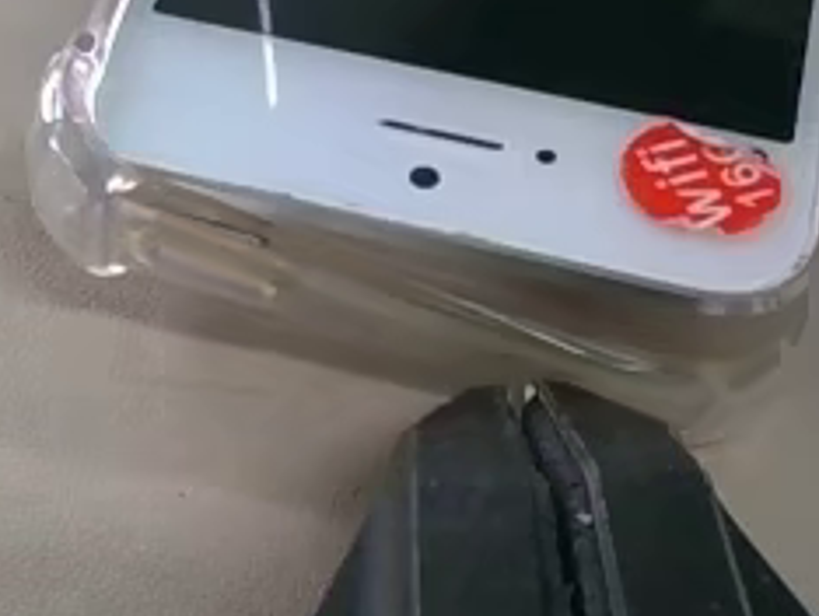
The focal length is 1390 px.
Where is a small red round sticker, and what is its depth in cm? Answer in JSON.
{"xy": [687, 180], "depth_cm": 10.3}
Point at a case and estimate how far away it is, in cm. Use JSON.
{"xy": [299, 278], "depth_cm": 10.7}
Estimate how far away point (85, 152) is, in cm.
10.5
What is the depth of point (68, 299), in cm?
11.0
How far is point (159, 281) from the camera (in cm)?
11.1
